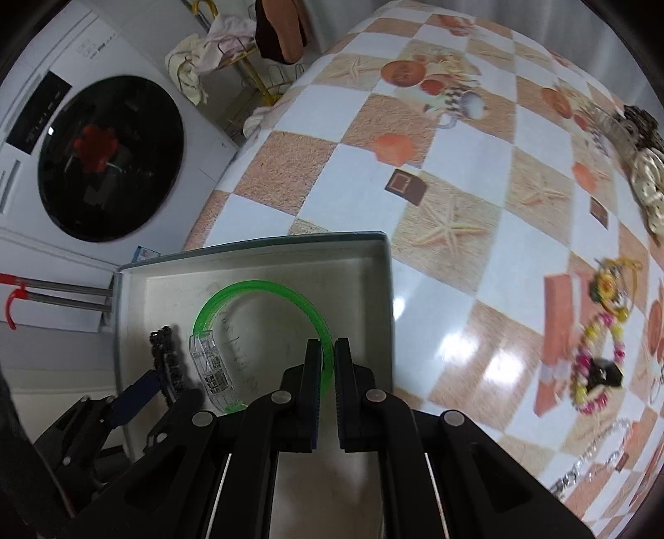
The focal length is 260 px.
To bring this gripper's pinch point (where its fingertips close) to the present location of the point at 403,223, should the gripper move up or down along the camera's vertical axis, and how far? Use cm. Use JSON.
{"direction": "up", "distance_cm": 7.3}

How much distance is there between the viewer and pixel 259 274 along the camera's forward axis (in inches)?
6.44

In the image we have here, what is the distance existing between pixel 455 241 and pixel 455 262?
0.013 meters

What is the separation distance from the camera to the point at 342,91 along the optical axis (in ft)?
0.594

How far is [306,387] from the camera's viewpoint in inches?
3.36

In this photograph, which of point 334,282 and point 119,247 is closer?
point 334,282

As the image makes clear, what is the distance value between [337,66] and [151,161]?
693mm

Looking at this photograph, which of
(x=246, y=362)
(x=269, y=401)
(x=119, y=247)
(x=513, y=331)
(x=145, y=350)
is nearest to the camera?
(x=269, y=401)

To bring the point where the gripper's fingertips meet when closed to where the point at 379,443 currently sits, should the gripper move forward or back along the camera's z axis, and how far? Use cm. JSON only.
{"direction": "back", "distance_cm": 6.4}

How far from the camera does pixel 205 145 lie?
2.458ft

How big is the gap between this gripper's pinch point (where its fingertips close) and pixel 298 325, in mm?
30

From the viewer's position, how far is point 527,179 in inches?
5.22

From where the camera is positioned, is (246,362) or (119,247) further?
(119,247)

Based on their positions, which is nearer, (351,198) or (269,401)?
(269,401)

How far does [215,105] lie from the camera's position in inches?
33.55

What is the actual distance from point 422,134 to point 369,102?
0.182 feet

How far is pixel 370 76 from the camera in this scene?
0.178m

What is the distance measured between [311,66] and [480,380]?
322 mm

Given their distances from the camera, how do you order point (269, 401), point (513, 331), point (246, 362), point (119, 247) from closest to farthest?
point (269, 401), point (513, 331), point (246, 362), point (119, 247)

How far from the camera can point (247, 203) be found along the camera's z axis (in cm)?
18.1

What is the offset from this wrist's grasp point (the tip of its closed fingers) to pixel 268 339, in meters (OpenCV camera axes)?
(-0.037, -0.001, 0.025)

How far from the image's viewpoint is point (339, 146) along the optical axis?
17.1 centimetres

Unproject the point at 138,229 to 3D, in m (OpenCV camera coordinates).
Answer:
(-0.614, -0.173, 0.659)

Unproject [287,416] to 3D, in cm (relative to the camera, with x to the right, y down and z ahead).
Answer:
(-1.2, 4.3, 7.3)

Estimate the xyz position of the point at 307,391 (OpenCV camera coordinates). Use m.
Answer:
(-0.006, 0.038, 0.083)

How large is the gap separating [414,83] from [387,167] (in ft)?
0.350

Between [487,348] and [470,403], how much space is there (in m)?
0.035
